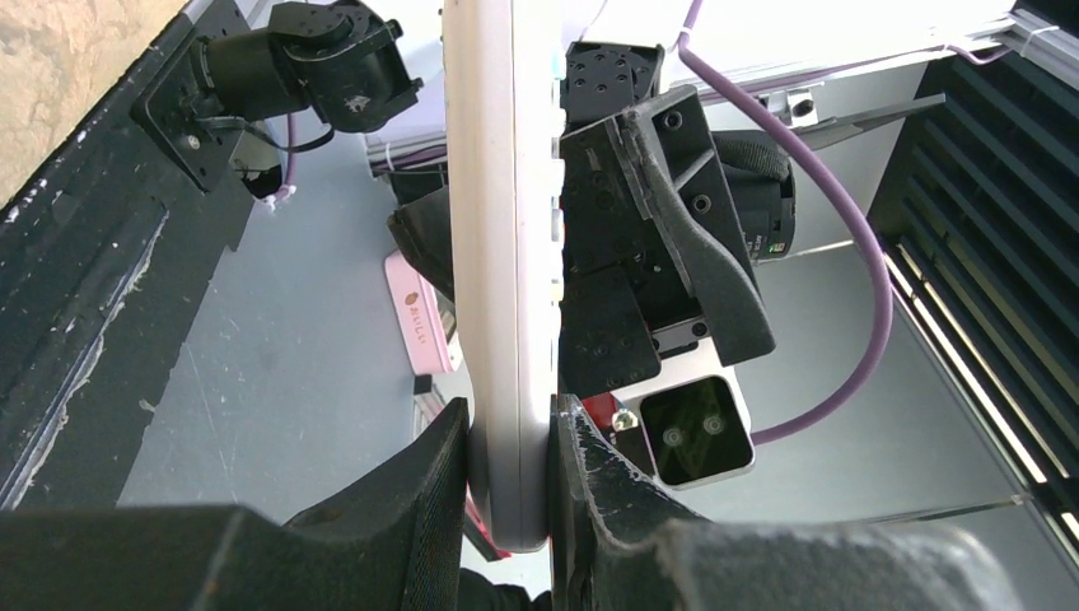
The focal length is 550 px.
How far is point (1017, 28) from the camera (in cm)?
74.6
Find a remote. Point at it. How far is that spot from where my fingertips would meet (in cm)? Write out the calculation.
Where the fingertips would meet: at (518, 400), depth ≈ 14.8 cm
Remote: at (504, 57), depth ≈ 9.1 cm
Ahead = object depth - fingertip depth = 9.1 - 14.8 = -5.7 cm
Right of the fingertips ≈ 0.1 cm
Down from the fingertips ≈ -6.7 cm
Straight-line distance = sqrt(ahead^2 + right^2 + down^2) = sqrt((-5.7)^2 + 0.1^2 + (-6.7)^2) = 8.8 cm
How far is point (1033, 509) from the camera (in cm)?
243.9
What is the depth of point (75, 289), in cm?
27.6
